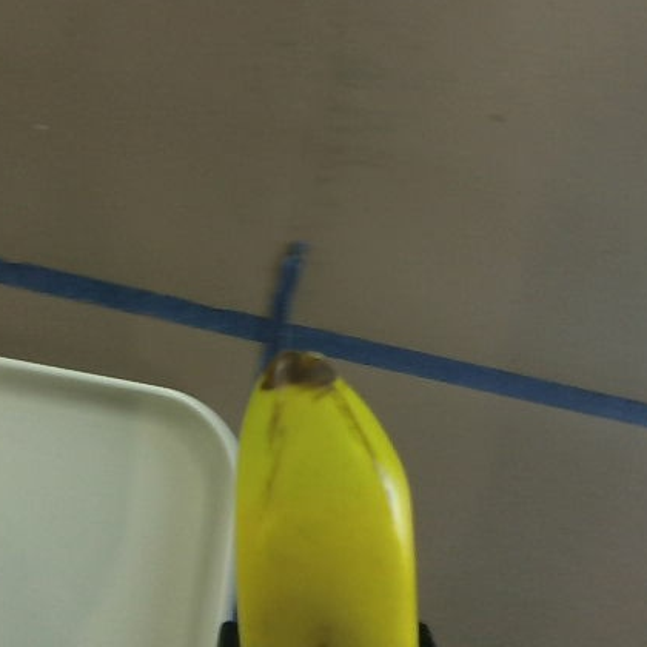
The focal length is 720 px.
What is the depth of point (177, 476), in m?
0.281
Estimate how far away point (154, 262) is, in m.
0.287
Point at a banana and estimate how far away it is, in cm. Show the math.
Pixel: (324, 499)
Opposite edges: (238, 499), (408, 499)
Span in the image = 408 - 238 = 170 px
Physical span ~ 3.5 cm
Depth = focal length * physical span / span in the image = 720 * 3.5 / 170 = 14.8 cm
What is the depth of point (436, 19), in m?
0.327
